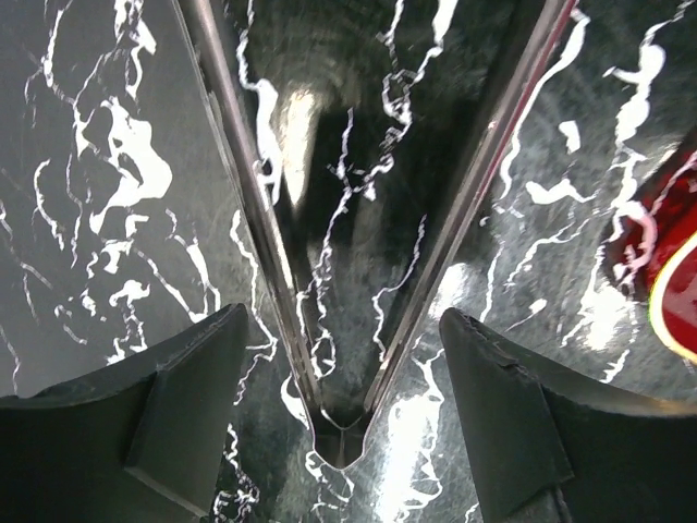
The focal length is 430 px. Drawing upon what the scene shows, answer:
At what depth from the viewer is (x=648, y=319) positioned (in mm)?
172

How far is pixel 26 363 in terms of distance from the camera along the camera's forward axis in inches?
8.87

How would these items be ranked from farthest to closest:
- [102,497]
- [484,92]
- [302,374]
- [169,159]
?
[302,374], [169,159], [484,92], [102,497]

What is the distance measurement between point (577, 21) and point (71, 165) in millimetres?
196

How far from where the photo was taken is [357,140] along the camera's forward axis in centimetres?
15.7

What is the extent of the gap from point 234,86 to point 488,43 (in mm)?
90

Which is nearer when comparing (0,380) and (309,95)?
(309,95)

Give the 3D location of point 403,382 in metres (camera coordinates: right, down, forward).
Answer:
(0.025, 0.055, 0.200)

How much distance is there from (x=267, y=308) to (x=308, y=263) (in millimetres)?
31

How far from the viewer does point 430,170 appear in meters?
0.16

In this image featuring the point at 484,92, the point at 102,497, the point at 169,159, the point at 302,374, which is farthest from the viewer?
the point at 302,374

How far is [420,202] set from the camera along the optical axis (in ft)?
0.54

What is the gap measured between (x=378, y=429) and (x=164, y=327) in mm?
117

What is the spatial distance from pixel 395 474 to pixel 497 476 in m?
0.14

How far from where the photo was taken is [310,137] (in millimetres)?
159

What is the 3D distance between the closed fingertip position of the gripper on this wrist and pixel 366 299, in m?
0.04

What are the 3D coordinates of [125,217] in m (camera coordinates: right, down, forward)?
(-0.097, -0.021, 0.182)

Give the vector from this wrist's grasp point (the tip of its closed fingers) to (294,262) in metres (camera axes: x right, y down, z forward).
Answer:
(-0.022, -0.021, 0.032)

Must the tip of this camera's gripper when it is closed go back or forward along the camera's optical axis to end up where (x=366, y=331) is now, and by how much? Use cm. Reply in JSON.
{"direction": "forward", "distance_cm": 4.2}

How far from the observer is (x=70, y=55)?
6.16 inches

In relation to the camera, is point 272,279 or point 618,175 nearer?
point 618,175

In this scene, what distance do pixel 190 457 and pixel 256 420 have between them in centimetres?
12.7

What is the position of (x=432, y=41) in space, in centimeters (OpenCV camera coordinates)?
(2.8, -7.5, 14.1)

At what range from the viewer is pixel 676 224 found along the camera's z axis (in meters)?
0.15

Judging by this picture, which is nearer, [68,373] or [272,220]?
[272,220]

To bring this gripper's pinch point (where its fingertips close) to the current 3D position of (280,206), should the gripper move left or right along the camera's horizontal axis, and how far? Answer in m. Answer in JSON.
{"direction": "left", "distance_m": 0.026}

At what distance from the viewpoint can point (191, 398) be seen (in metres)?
0.10
